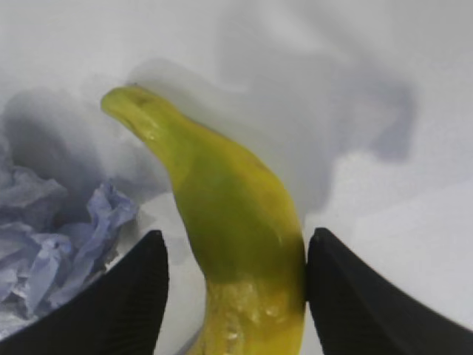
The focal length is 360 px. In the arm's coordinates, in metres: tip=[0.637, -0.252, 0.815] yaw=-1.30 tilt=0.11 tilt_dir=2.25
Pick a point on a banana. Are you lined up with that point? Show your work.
Banana: at (236, 222)
Going straight down, the gripper lands at: (234, 239)
Gap right in the picture ≈ 0.002 m
Gap up in the picture ≈ 0.016 m
Picture right, in the arm's axes = (cos(yaw), sin(yaw)) = (cos(-1.30), sin(-1.30)) = (0.267, -0.964)
Picture up, in the arm's axes = (-sin(yaw), cos(yaw)) = (0.964, 0.267)
Move = gap right × picture right + gap up × picture up = 0.002 × (0.267, -0.964) + 0.016 × (0.964, 0.267) = (0.016, 0.002) m
Goal = tip + move = (0.637, -0.252) + (0.016, 0.002) = (0.653, -0.250) m
Length of the move = √(0.016² + 0.002²) = 0.016 m
Lined up (within 0.02 m)? 0.016 < 0.02, so yes
